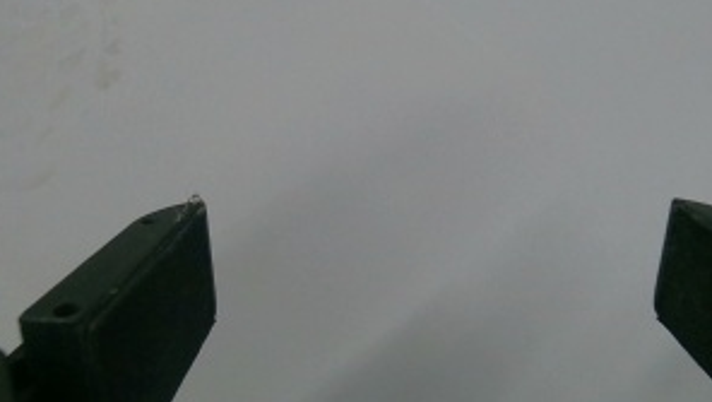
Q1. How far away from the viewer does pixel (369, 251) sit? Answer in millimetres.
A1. 161 mm.

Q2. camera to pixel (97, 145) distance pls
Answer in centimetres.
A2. 21.4 cm.

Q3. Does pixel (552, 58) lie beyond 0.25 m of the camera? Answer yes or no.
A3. No.

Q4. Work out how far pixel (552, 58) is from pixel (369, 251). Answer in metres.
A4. 0.102 m.

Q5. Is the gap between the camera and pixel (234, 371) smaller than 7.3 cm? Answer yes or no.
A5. No.

